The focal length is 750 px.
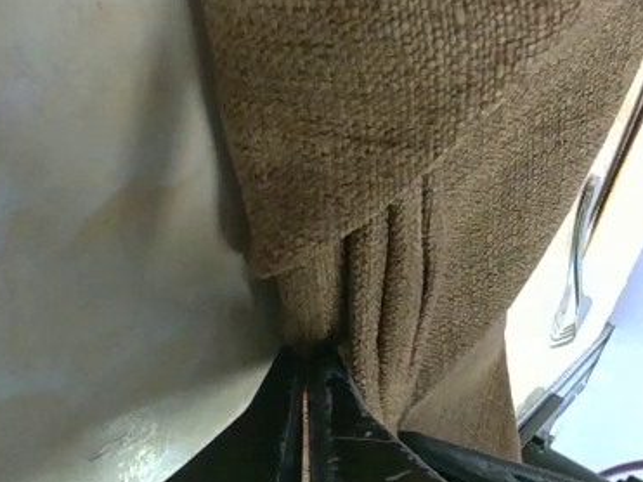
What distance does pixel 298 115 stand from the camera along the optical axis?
0.328ft

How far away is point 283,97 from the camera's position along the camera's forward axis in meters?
0.098

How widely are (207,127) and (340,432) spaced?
1.76 inches

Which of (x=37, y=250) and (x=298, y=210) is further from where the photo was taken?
(x=298, y=210)

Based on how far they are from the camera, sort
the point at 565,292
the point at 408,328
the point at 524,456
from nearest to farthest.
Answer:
the point at 408,328 < the point at 565,292 < the point at 524,456

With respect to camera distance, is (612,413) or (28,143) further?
(612,413)

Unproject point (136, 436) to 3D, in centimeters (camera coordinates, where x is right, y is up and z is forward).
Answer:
(-3.0, -3.2, 12.0)

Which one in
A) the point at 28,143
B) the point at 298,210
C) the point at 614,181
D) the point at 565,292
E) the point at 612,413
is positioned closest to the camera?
the point at 28,143

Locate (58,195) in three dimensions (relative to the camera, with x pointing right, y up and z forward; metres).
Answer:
(-0.030, 0.005, 0.085)

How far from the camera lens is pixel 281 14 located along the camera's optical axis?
0.090m

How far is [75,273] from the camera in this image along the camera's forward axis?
9.3 cm

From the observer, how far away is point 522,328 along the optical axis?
1.209ft

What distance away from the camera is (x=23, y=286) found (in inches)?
3.41

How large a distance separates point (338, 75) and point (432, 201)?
39 millimetres

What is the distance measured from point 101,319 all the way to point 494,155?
0.077 meters

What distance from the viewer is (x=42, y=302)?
90 millimetres

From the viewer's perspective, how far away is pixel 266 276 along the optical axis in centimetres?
13.4

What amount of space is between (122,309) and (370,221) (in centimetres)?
4.1

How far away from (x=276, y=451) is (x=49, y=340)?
32 millimetres

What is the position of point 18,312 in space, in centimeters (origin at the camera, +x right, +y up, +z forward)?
(-3.6, -0.9, 8.8)

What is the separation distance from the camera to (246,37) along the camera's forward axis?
92 millimetres

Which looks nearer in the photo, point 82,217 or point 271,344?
point 82,217
